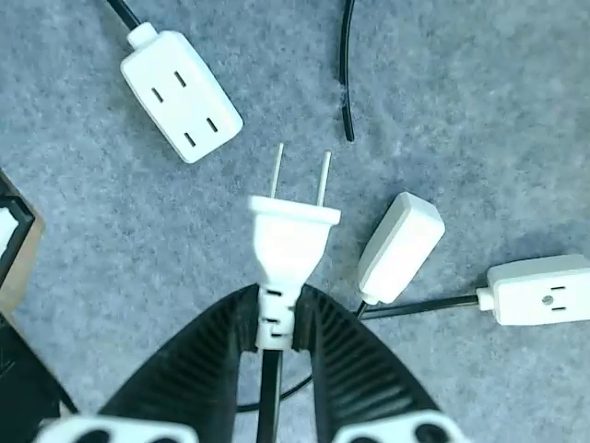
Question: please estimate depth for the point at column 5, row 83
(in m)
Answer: 0.191

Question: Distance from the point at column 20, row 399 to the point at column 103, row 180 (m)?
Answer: 0.136

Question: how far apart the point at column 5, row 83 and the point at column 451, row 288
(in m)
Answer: 0.244

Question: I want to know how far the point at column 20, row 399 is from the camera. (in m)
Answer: 0.232

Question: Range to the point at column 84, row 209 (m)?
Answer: 0.210

